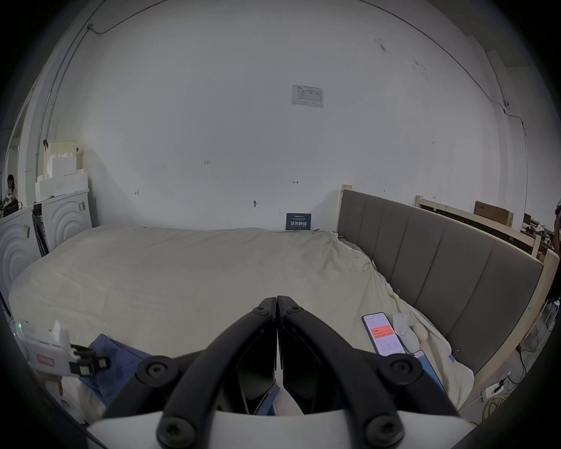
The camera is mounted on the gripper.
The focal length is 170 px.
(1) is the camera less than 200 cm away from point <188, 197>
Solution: yes
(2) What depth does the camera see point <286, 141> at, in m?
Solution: Somewhere near 1.061 m.
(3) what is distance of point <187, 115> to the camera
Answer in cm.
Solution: 93.8 cm.
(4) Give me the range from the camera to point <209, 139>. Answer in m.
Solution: I'd estimate 1.008 m.
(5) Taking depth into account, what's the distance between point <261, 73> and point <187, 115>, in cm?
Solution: They're about 59.4 cm apart.
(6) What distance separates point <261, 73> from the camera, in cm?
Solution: Around 89.7 cm.
